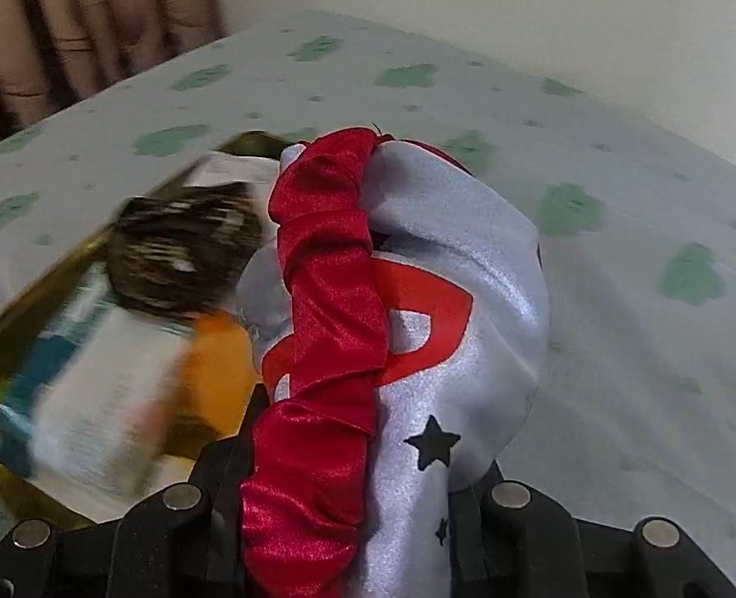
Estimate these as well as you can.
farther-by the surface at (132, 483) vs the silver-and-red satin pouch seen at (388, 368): 7.5 cm
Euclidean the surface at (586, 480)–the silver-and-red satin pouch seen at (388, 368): 16.2 cm
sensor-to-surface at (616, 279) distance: 27.0 cm
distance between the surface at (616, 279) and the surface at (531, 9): 26.9 cm
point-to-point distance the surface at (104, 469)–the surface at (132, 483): 1.2 cm
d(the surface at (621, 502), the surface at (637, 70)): 33.7 cm
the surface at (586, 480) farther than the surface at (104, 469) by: 4.0 cm
